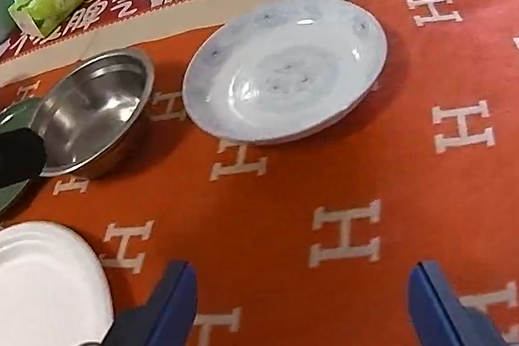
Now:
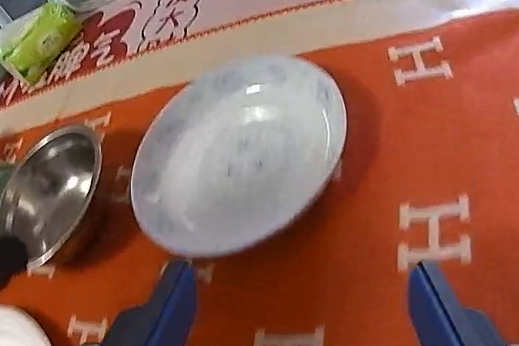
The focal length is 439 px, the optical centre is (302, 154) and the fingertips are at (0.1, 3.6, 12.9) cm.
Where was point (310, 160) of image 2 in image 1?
[351, 75]
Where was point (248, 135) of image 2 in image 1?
[291, 57]
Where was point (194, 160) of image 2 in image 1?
[241, 77]
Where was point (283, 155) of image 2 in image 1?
[326, 71]
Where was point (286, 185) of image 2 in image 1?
[330, 93]
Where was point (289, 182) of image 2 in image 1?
[333, 90]
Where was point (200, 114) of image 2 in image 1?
[243, 42]
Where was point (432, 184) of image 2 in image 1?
[455, 93]
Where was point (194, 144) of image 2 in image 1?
[240, 64]
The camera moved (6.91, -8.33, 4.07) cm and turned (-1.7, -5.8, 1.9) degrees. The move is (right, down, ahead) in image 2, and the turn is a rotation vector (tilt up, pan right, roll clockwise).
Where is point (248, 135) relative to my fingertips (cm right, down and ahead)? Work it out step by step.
Match in image 1: (291, 57)
Lens distortion: small
Without the rotation = (291, 57) rotated by (1.7, 5.8, -1.9) degrees = (332, 43)
Shift in y = 43 - 135 = -92 px
Pixels from centre = 43 - 154 = -111 px
Depth = (focal length * move down - pixels from centre * move ahead) / shift = (439 * (-8.33) - (-111) * 4.07) / (-92) = (-3656.87 - (-451.77)) / (-92) = -3205.1 / (-92) = 34.8 cm
Right of the camera = (x - centre x) * depth / focal length = (248 - 302) * 34.8 / 439 = -4.3 cm
Down from the camera = (y - centre y) * depth / focal length = (135 - 154) * 34.8 / 439 = -1.5 cm
From the fingertips = (right, down, depth) - fingertips = (-4.3, -1.5, 34.8) - (0.1, 3.6, 12.9) = (-4.4, -5.1, 21.9) cm
Would the fingertips close on that exact spot? no
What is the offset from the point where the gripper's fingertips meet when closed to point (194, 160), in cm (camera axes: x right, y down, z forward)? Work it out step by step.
Match in image 1: (241, 77)
Lens distortion: small
Without the rotation = (241, 77) rotated by (1.7, 5.8, -1.9) degrees = (283, 66)
Shift in y = 66 - 160 = -94 px
Pixels from centre = 66 - 154 = -88 px
Depth = (focal length * move down - pixels from centre * move ahead) / shift = (439 * (-8.33) - (-88) * 4.07) / (-94) = (-3656.87 - (-358.16)) / (-94) = -3298.71 / (-94) = 35.1 cm
Right of the camera ~ -8.8 cm
Down from the camera ~ 0.5 cm
From the fingertips = (right, down, depth) - fingertips = (-8.8, 0.5, 35.1) - (0.1, 3.6, 12.9) = (-8.9, -3.1, 22.2) cm
Would the fingertips close on that exact spot? no
